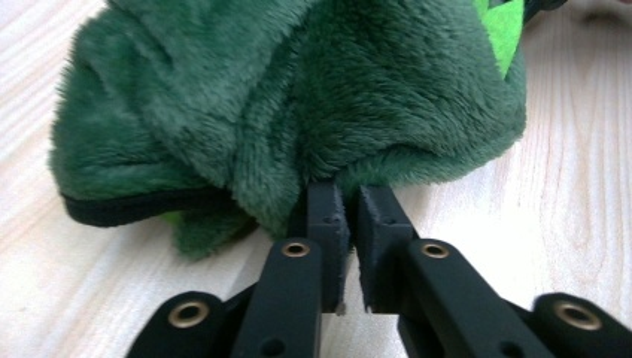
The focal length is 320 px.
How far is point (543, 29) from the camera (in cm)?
19.1
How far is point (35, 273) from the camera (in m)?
0.107
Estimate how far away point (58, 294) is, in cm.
10.4
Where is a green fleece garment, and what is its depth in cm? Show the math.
Pixel: (251, 97)
Edge pixels: (54, 129), (522, 129)
Span in pixels = 522 - 54 = 468 px
Real span ~ 12.2 cm
Distance = focal length * real span / span in pixels = 320 * 12.2 / 468 = 8.3 cm
